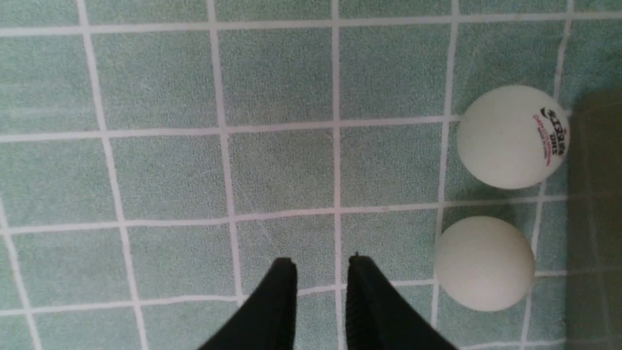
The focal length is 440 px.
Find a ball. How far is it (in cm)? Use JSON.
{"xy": [512, 137], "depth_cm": 15.5}
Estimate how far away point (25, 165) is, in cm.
17.7
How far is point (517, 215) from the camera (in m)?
0.203
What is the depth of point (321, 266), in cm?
20.3
